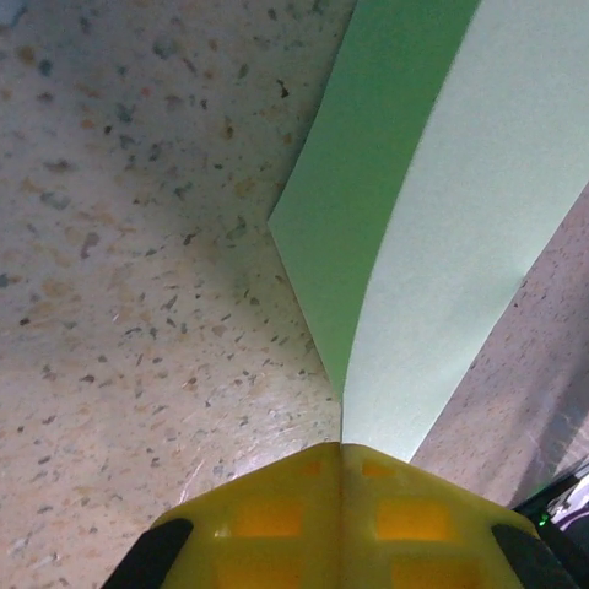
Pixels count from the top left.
If you want to line up with the paper seen at <480, 209>, is it a left or a right move?
[1] left
[2] right

2

What's the approach distance from the fingertips to the paper seen at <480, 209>?
[1] 6 mm
[2] 27 mm
[3] 12 mm
[4] 59 mm

4

